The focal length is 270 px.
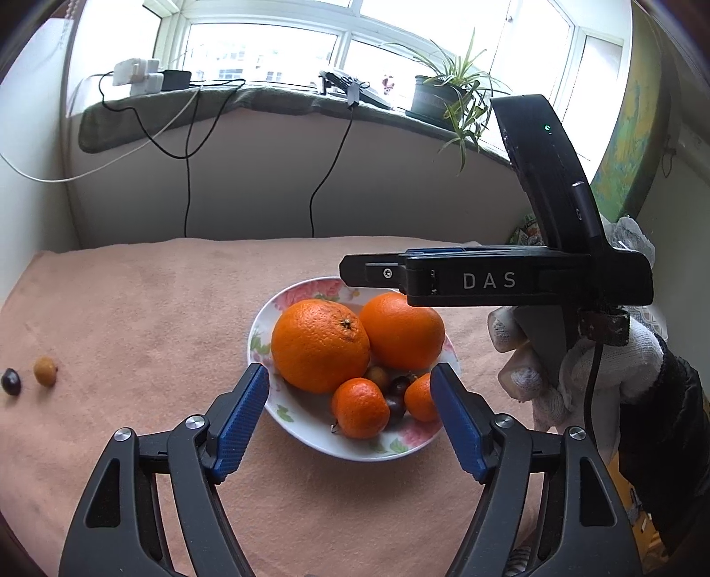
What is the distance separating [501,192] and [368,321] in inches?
26.20

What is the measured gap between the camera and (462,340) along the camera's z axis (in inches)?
11.64

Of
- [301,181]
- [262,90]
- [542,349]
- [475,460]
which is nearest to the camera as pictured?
[475,460]

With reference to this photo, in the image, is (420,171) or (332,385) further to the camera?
(420,171)

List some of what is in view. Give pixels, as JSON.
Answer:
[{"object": "floral plate", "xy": [266, 401]}]

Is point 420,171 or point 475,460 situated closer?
point 475,460

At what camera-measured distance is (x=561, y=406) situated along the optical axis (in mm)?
109

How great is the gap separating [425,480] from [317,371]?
0.394ft

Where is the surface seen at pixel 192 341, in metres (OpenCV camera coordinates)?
(-0.140, 0.041, 0.213)

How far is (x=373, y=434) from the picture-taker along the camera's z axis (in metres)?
0.16

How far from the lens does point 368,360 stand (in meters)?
0.20

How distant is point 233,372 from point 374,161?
43.5 centimetres

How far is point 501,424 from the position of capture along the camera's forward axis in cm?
7.0

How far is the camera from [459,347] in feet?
0.94

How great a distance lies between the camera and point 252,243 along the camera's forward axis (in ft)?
1.11

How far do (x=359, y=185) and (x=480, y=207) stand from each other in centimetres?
37.5

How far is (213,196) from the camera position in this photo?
402 millimetres

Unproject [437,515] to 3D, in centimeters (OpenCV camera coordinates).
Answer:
(6.5, 16.3, 14.5)
